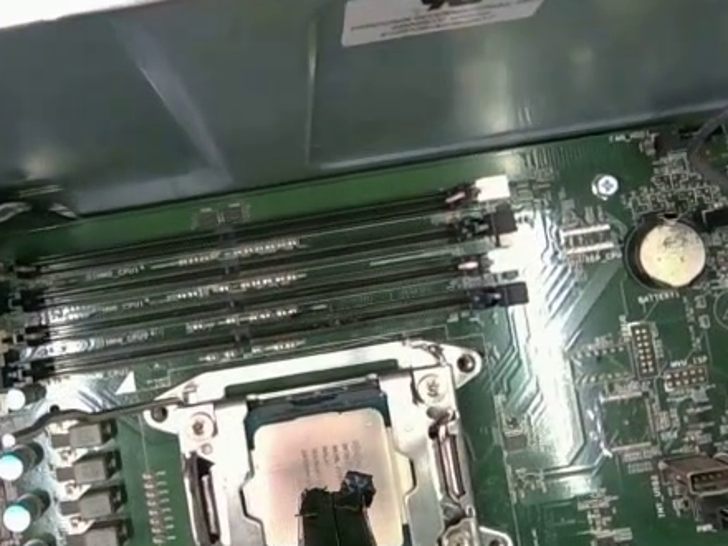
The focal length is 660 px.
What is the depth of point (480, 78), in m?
0.133
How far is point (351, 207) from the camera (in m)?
0.203
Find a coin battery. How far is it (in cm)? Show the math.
Location: (667, 252)
Edge pixels: (626, 253), (707, 253)
Apparent span = 707 - 626 = 81 px
True span ≈ 2.4 cm
Depth = focal length × true span / apparent span = 660 × 2.4 / 81 = 19.6 cm
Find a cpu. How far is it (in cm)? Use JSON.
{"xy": [292, 457], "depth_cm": 19.3}
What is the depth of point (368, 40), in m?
0.102
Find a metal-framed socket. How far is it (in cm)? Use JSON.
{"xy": [199, 492], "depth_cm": 19.6}
